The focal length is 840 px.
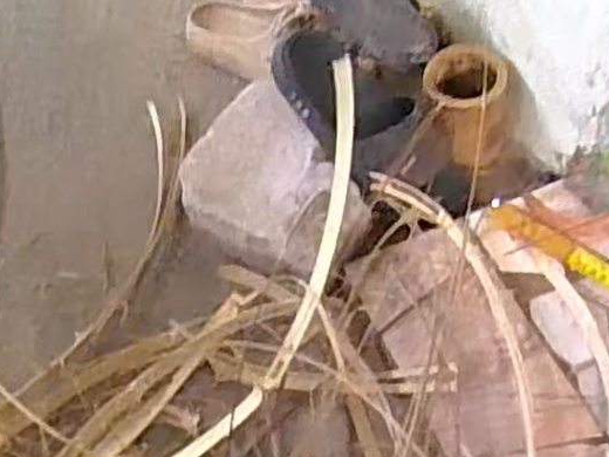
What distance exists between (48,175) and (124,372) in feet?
0.868

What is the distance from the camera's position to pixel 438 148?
2.777 feet

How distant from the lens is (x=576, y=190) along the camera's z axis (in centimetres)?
86.9

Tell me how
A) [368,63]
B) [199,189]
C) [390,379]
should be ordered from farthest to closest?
[368,63]
[199,189]
[390,379]

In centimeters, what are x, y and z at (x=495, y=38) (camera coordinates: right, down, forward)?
(20.1, -20.1, 88.4)

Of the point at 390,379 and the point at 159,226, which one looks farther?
the point at 159,226

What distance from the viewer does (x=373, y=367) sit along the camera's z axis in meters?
0.796

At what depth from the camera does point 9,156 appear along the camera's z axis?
95.6 centimetres

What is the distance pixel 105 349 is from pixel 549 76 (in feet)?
1.660

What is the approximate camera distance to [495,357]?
788mm

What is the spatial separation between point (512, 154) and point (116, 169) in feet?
1.446

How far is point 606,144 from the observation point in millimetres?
791

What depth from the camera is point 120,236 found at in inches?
34.99

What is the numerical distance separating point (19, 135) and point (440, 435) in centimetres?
58.3

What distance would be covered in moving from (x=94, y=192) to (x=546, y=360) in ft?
1.645

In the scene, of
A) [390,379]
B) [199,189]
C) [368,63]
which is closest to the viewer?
[390,379]

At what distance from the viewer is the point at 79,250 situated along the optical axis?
881mm

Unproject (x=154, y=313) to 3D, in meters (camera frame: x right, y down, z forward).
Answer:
(-0.152, 0.085, 0.849)

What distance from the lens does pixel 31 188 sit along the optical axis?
0.931 m

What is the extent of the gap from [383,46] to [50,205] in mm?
405

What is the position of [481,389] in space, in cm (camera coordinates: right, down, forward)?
(16.1, 14.6, 78.2)

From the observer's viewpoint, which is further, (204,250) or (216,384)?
(204,250)
